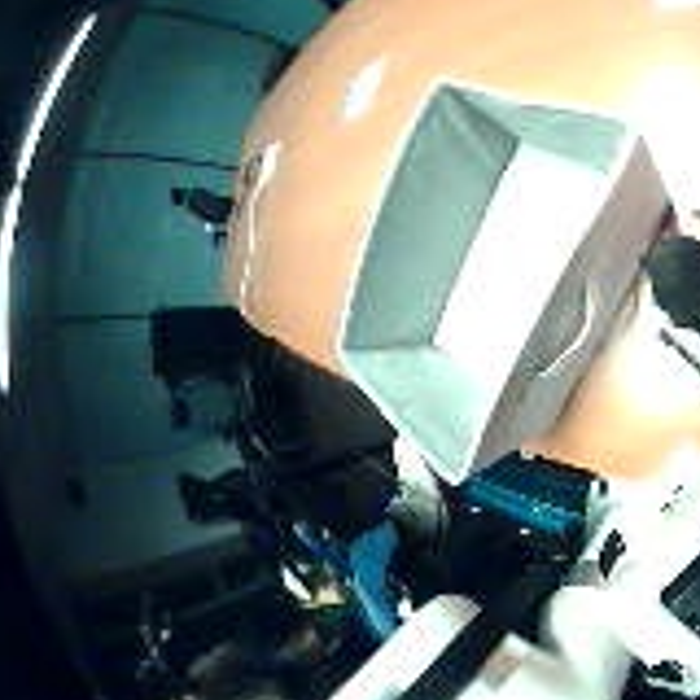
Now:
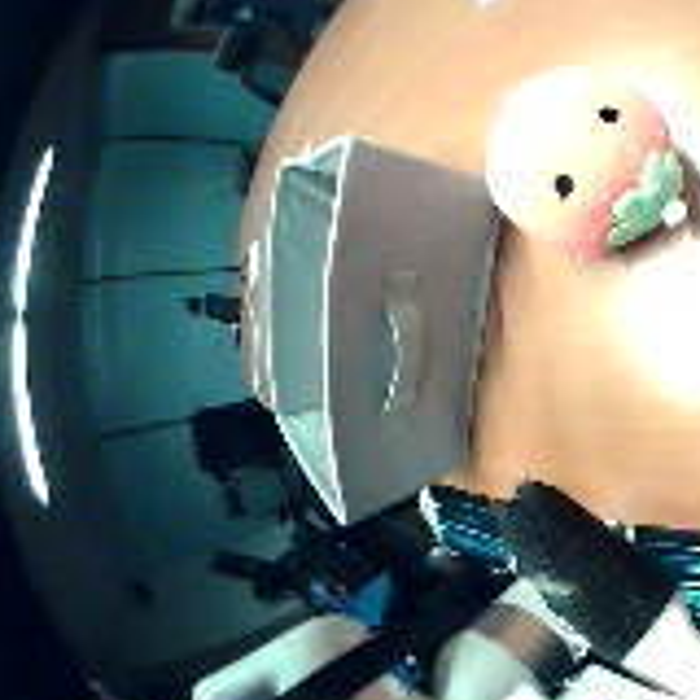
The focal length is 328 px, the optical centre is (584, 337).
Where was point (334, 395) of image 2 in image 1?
[519, 354]
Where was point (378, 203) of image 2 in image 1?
[630, 201]
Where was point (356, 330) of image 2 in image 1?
[565, 300]
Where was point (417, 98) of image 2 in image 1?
[573, 69]
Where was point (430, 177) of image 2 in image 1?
[655, 181]
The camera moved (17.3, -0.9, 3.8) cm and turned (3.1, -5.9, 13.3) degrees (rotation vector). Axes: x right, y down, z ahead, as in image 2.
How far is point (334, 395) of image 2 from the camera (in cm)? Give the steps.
Same point in image 1: (519, 354)
Lens distortion: too large to triangulate
Depth ≈ 20.6 cm
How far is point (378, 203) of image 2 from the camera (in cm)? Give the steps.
Same point in image 1: (630, 201)
Lens distortion: too large to triangulate
Depth ≈ 19.2 cm
